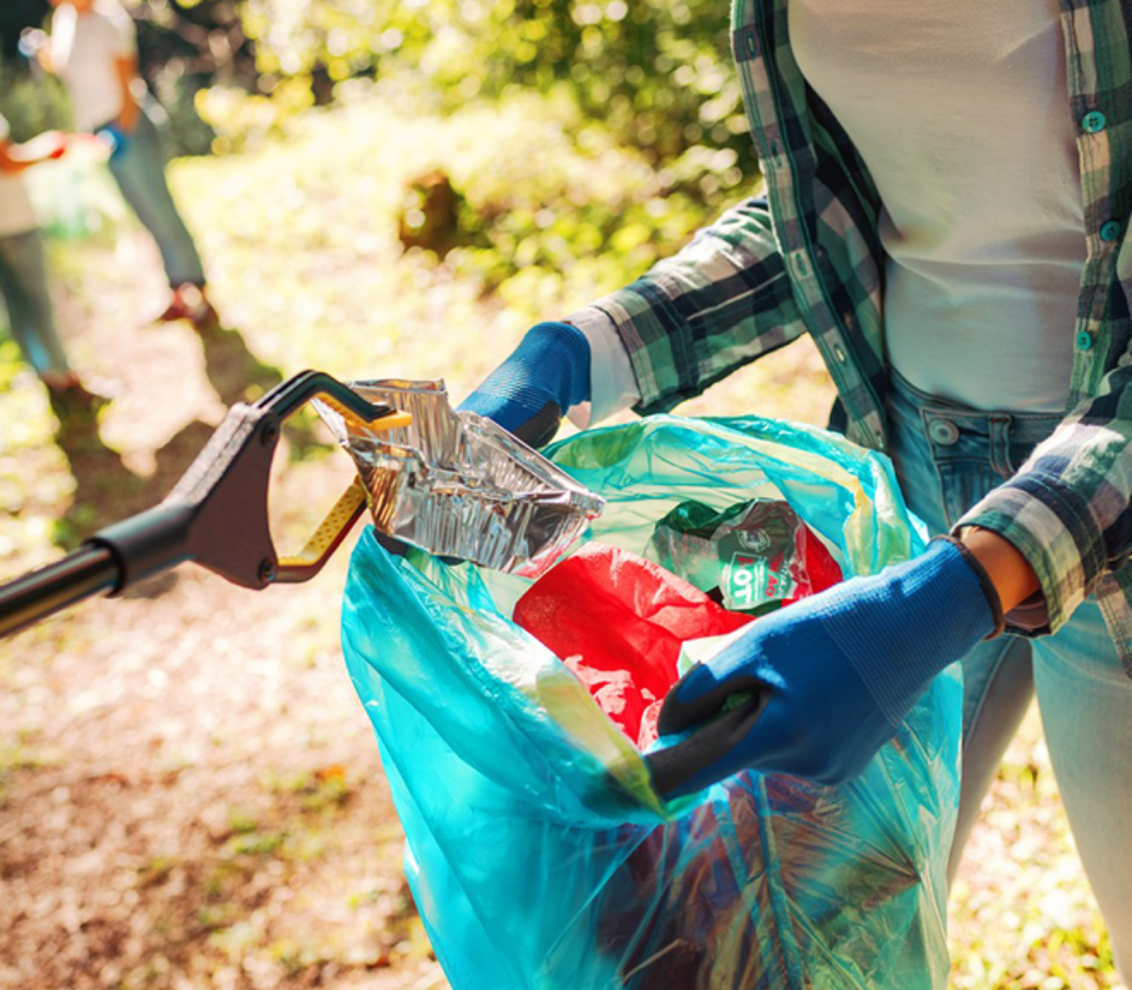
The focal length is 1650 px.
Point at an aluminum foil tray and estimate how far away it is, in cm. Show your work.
Pixel: (463, 482)
Edges: (316, 404), (570, 541)
Apparent size = √((570 - 316)² + (541 - 404)²) = 289 px
Actual size ≈ 16.6 cm
Distance from the camera = focal length · actual size / apparent size = 1650 · 16.6 / 289 = 94.8 cm
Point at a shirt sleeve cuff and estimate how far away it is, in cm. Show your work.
Pixel: (1045, 546)
Edges: (1021, 476), (1067, 620)
Apparent size = √((1067 - 1021)² + (620 - 476)²) = 151 px
Actual size ≈ 7.9 cm
Distance from the camera = focal length · actual size / apparent size = 1650 · 7.9 / 151 = 86.3 cm
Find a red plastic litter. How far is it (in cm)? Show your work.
Pixel: (621, 628)
Edges: (542, 579), (676, 671)
Apparent size = √((676 - 542)² + (671 - 579)²) = 163 px
Actual size ≈ 9.9 cm
Distance from the camera = focal length · actual size / apparent size = 1650 · 9.9 / 163 = 100.2 cm
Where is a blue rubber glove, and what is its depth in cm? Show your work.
Pixel: (829, 675)
Edges: (657, 784), (987, 582)
Apparent size = √((987 - 657)² + (784 - 582)²) = 387 px
Actual size ≈ 19.1 cm
Distance from the camera = focal length · actual size / apparent size = 1650 · 19.1 / 387 = 81.4 cm
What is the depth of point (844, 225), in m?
1.136
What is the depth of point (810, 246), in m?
1.121
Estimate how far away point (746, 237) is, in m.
1.159
